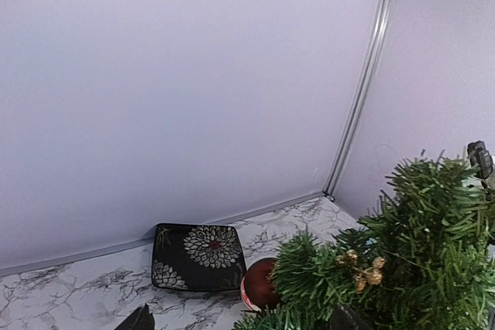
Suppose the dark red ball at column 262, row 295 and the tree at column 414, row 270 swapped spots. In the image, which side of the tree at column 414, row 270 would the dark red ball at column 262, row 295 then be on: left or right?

right

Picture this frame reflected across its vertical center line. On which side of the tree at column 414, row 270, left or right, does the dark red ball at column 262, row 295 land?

right

